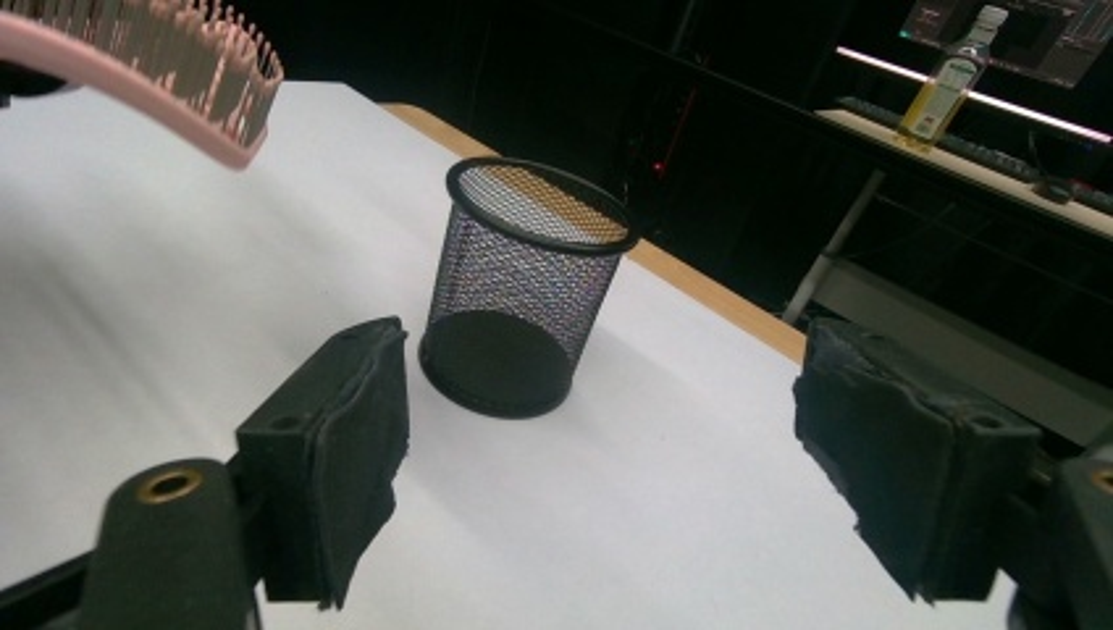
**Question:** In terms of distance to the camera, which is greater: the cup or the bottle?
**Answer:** bottle

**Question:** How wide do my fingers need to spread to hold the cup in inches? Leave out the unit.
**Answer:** 3.0

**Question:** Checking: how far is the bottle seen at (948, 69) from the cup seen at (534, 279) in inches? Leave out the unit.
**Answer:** 45.3

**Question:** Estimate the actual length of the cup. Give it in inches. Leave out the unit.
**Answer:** 4.9

